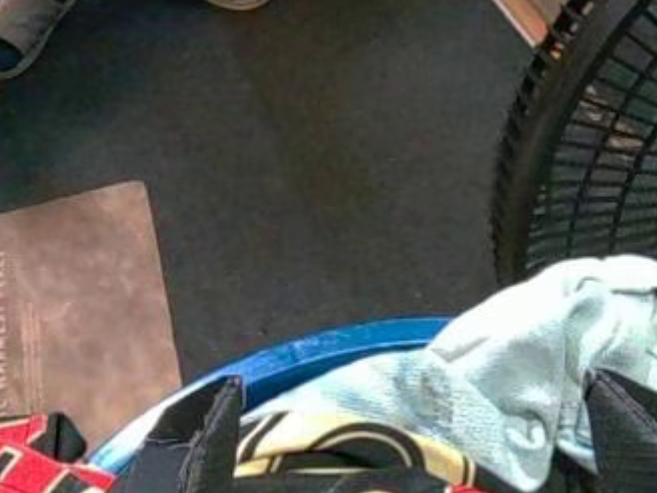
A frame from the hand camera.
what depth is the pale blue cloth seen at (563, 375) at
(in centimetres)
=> approx. 27.6 centimetres
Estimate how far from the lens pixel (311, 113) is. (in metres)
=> approx. 1.139 metres
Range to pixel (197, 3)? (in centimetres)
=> approx. 133.8 centimetres
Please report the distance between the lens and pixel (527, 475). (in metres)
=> approx. 0.273 metres
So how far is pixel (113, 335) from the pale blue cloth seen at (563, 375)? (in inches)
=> approx. 28.9 inches
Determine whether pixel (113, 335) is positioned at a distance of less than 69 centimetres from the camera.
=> no
